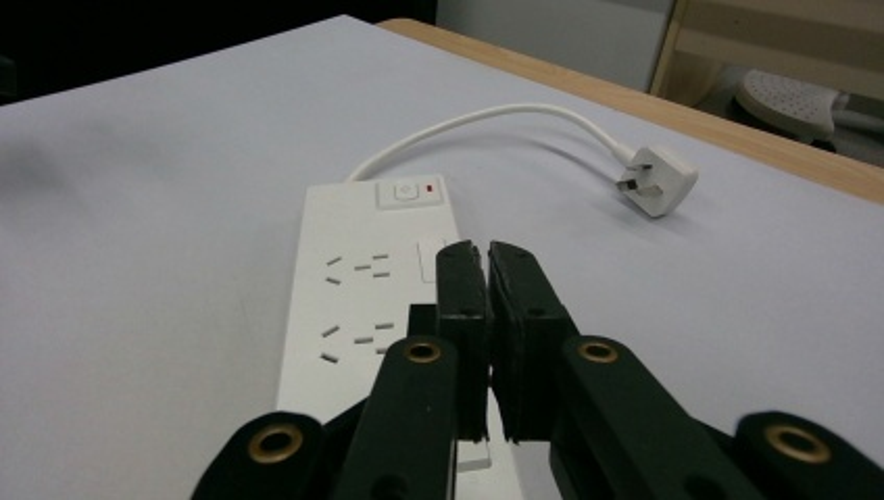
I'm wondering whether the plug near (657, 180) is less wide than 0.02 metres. no
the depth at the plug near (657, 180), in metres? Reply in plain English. The estimated depth of the plug near (657, 180) from the camera is 0.273 metres.
